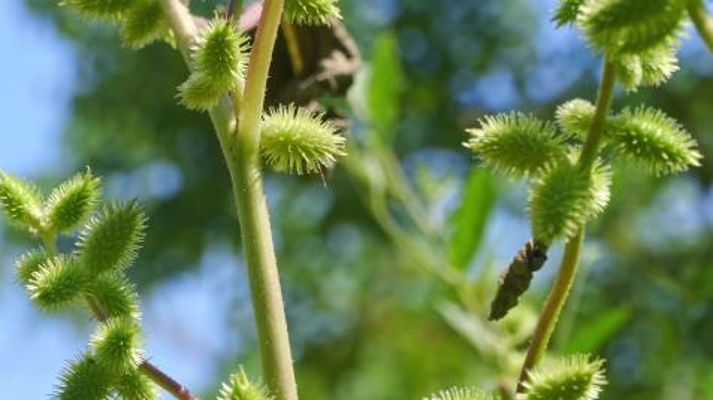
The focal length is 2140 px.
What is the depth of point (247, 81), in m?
0.542
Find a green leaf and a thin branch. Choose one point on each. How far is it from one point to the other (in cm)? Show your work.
Green leaf: at (384, 85), depth ≈ 102.1 cm
Thin branch: at (169, 382), depth ≈ 54.8 cm
Difference in the image plane ≈ 15.4 cm
Depth difference = 102.1 - 54.8 = 47.3 cm
Distance = √(difference in the image plane² + depth difference²) = √(15.4² + 47.3²) = 49.7 cm
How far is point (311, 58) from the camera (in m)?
0.674
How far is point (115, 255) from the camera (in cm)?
55.0
